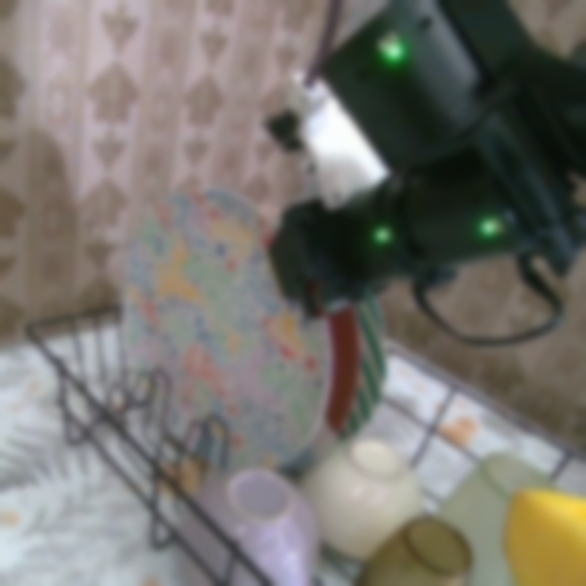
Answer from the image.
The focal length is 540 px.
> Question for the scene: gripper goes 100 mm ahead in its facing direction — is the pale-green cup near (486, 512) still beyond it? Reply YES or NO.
YES
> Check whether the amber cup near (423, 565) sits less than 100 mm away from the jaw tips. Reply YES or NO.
NO
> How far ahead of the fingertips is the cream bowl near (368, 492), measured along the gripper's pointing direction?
To be level with the cream bowl near (368, 492), the gripper must still advance 268 mm.
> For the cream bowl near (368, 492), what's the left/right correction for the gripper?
To be in line with the cream bowl near (368, 492), the fingertips should slide 119 mm right.
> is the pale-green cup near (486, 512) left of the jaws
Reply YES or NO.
NO
